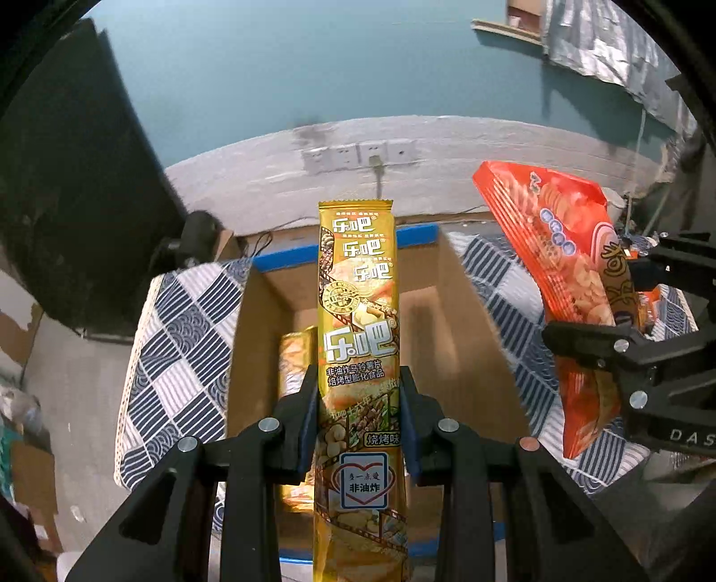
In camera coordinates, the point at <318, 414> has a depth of 10 cm.
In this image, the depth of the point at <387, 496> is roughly 8 cm.
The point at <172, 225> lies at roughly 79 cm from the camera.
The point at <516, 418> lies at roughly 17 cm from the camera.
